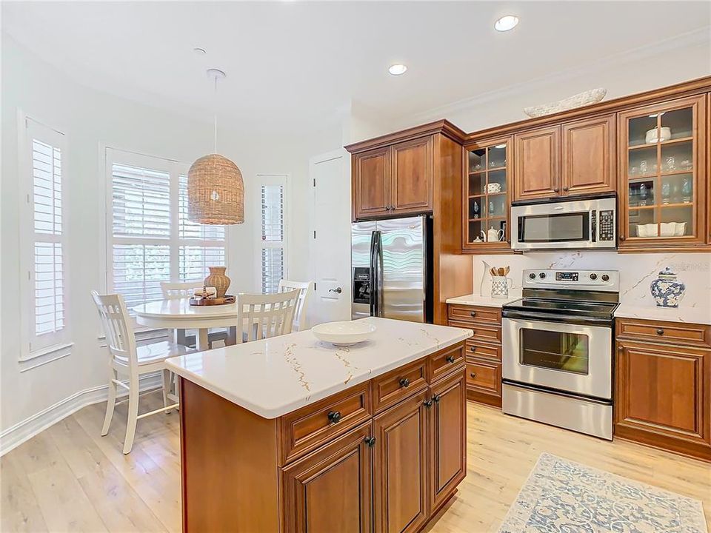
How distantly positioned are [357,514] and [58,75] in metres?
3.99

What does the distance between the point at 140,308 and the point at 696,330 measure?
3.95 meters

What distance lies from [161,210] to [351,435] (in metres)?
3.60

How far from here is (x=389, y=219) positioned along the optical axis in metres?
3.47

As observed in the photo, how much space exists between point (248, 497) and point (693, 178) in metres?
3.28

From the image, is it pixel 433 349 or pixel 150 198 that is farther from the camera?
pixel 150 198

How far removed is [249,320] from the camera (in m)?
2.55

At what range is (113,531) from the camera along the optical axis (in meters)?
1.74

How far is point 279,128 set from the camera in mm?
4578

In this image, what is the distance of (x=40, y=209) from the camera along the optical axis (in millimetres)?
2875

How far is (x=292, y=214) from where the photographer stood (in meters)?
4.69

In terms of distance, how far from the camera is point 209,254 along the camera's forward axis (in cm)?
435

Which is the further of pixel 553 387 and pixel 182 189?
pixel 182 189

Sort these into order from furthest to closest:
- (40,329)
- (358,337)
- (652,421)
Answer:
(40,329)
(652,421)
(358,337)

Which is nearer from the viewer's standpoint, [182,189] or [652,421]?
[652,421]

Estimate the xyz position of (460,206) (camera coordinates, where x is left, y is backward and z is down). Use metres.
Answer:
(-1.02, -3.54, -0.58)

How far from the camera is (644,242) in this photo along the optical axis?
266 centimetres

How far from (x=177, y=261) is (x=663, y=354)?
14.4 ft

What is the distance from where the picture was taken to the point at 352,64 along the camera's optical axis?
301cm

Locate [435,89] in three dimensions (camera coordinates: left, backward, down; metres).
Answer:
(-0.77, -3.51, -1.71)

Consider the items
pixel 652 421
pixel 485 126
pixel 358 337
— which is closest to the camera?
pixel 358 337

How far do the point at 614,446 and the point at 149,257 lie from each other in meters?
4.39

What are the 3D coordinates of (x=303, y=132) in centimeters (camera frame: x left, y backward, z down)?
(67, -465, -172)
